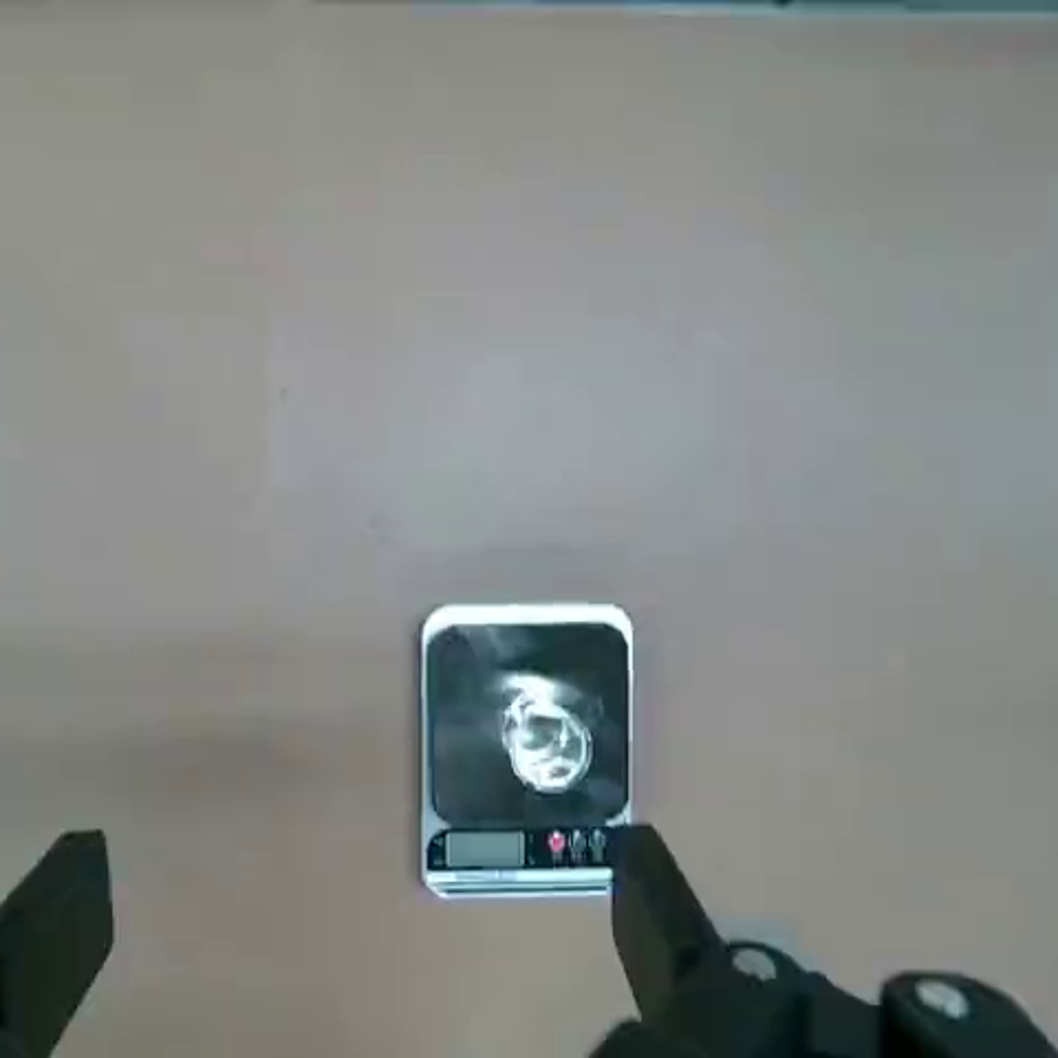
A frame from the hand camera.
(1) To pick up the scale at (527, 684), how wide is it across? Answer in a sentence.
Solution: The width across the scale at (527, 684) works out to 14.6 cm.
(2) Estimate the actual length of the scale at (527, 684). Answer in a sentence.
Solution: The span of the scale at (527, 684) along its longest direction is 20.5 cm.
